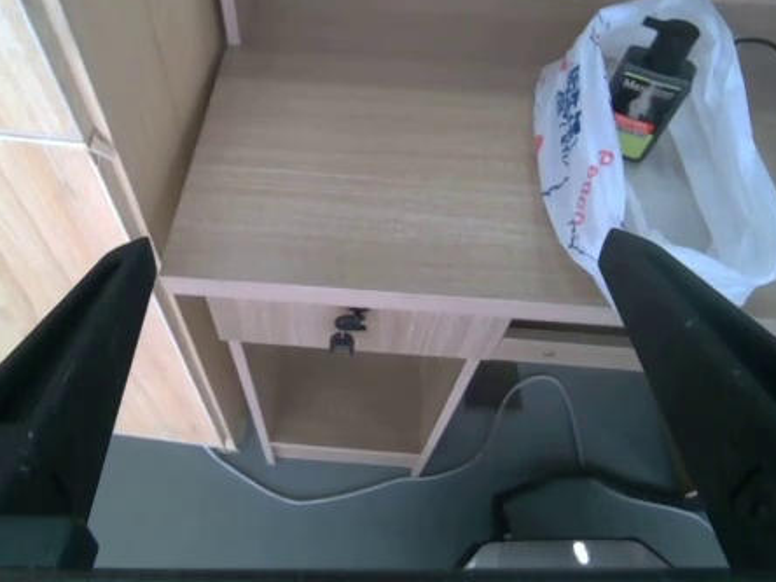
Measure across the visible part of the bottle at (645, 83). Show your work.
Physical size: about 6.4 cm
Edge pixels: (617, 68), (681, 104)
Size in the image = sqrt((681 - 617)^2 + (104 - 68)^2) = 73 px
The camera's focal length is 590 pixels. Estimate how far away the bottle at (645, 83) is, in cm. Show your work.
Depth = focal length * physical size / size in the image = 590 * 6.4 / 73 = 51.7 cm
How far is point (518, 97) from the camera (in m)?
0.627
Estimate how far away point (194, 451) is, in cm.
113.2
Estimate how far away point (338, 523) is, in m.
1.056
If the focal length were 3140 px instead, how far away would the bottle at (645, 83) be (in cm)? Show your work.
Depth = focal length * physical size / size in the image = 3140 * 6.4 / 73 = 275.3 cm
